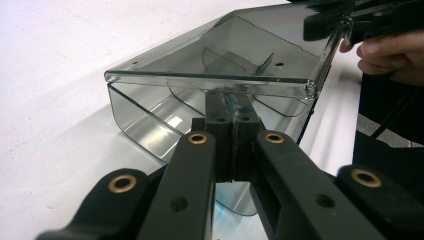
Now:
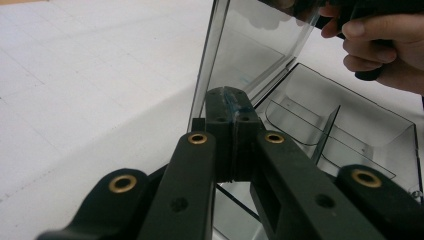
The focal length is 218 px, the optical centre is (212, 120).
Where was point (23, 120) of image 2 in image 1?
out of view
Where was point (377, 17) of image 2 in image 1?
moved
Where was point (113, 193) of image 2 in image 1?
on the gripper
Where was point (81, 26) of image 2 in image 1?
out of view
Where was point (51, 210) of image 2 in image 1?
out of view
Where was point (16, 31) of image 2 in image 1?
out of view
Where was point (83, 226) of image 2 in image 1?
on the gripper
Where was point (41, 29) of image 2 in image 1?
out of view
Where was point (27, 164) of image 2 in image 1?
out of view
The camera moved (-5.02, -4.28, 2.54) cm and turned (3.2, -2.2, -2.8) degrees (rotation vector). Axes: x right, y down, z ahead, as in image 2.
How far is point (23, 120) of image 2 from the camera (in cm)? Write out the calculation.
Match in image 1: out of view, so can't triangulate
Estimated depth ~ 16.0 cm
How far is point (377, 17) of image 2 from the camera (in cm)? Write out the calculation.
Match in image 1: it moved, so can't triangulate
Estimated depth ~ 19.0 cm
